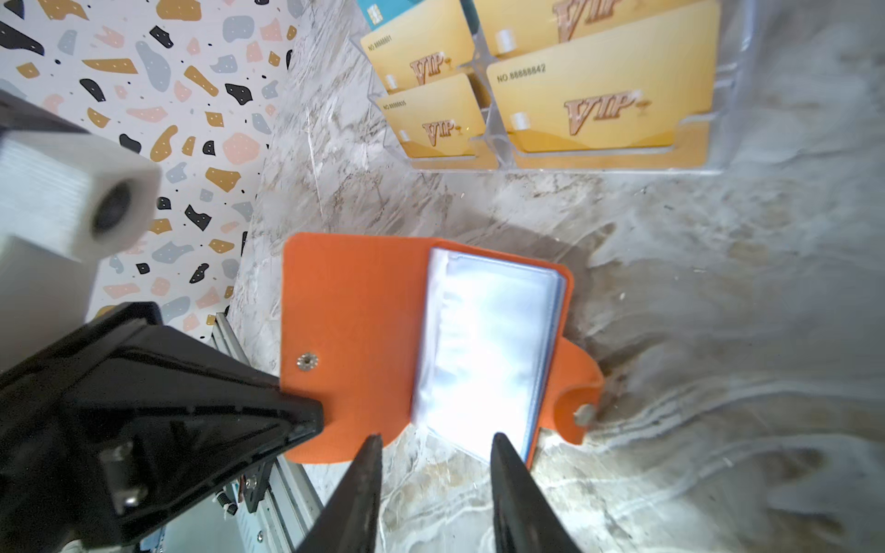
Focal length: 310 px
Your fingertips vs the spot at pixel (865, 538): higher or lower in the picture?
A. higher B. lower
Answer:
A
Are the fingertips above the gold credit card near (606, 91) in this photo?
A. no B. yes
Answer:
A
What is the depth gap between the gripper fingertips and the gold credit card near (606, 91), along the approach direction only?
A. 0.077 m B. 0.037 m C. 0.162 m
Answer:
A
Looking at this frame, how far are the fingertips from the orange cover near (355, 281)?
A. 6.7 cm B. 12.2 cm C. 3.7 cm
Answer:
A
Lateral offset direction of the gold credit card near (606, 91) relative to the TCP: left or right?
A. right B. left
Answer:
A
